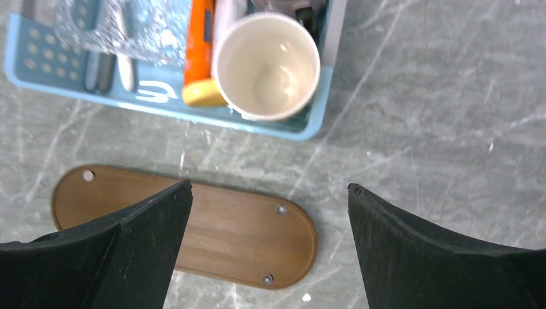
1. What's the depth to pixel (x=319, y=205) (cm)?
Approximately 31.9 cm.
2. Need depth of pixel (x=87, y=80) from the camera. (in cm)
Pixel (x=87, y=80) sits about 32.7 cm away.
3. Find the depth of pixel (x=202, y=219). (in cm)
Approximately 30.5 cm.
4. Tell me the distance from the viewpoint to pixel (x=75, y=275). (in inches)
The depth is 2.6 in.
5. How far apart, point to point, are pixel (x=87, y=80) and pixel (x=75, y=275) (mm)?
They're about 335 mm apart.
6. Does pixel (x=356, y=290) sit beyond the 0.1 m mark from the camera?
Yes
